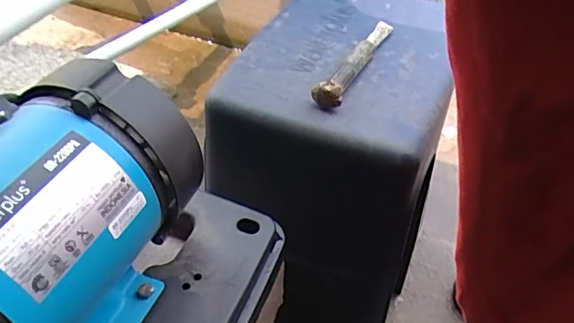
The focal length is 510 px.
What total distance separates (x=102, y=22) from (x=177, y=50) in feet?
0.548

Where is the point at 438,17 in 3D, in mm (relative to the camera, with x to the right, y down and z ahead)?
(164, -156, 554)

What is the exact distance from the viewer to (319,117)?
40.8 cm

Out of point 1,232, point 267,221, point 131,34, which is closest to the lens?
point 1,232

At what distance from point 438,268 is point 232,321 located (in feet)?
1.265

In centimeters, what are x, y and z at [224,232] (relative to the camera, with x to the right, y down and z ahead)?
(-4.7, 5.4, 38.7)

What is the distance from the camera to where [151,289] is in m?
0.343

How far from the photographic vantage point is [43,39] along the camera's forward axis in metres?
1.125

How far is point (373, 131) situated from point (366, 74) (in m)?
0.084

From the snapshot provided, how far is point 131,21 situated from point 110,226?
3.223 ft

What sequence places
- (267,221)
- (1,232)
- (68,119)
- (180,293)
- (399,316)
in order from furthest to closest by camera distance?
(399,316)
(267,221)
(180,293)
(68,119)
(1,232)

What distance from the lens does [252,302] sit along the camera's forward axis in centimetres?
35.5

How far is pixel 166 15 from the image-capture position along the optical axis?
0.718 meters

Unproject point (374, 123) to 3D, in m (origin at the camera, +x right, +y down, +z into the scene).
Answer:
(0.067, -0.030, 0.395)

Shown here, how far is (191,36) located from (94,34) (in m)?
0.203

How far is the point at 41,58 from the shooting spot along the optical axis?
91.0 centimetres

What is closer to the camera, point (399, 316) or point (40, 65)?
point (399, 316)

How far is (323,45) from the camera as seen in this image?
492mm

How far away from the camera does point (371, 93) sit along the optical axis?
0.433 meters

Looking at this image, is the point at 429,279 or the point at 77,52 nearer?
the point at 429,279

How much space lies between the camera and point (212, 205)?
1.331 feet

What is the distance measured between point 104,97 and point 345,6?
1.140ft

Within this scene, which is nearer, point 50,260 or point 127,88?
point 50,260
